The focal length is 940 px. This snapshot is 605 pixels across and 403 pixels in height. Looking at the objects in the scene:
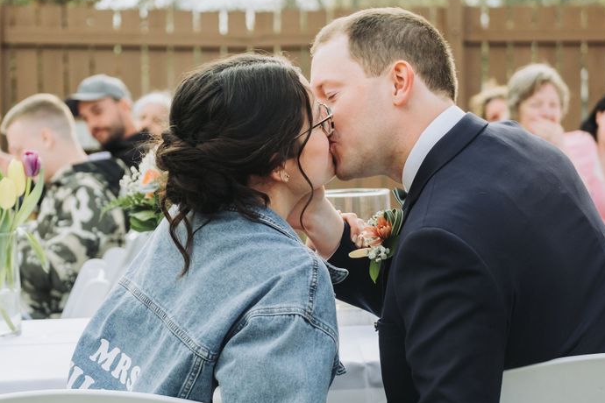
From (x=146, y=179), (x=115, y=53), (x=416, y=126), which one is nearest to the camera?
(x=416, y=126)

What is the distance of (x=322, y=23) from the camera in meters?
7.56

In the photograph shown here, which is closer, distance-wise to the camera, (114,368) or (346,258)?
(114,368)

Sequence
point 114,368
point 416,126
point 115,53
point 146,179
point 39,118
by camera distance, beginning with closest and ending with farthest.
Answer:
1. point 114,368
2. point 416,126
3. point 146,179
4. point 39,118
5. point 115,53

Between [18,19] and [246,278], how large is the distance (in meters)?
6.49

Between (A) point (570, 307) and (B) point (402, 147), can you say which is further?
(B) point (402, 147)

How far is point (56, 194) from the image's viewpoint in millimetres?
4062

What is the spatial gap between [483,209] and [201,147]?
0.49m

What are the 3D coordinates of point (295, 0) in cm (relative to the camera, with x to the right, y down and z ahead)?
(-13, -400, 1874)

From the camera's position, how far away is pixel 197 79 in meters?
1.61

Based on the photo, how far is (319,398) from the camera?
4.64 ft

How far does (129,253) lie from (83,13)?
432cm

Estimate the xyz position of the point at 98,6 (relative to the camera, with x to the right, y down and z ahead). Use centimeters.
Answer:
(-263, -251, 1212)

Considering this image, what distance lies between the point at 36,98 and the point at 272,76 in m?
3.22

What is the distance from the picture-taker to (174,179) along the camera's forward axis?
1.62 meters

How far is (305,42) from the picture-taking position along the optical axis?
7488mm

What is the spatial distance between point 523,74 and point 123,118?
2.58m

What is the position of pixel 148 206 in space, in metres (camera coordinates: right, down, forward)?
(-0.50, 0.02, 3.06)

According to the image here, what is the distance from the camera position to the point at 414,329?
4.96 ft

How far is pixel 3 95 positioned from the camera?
742 centimetres

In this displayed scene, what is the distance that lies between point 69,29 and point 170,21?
795 mm

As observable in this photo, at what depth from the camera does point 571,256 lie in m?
1.65

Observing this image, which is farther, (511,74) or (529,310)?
(511,74)
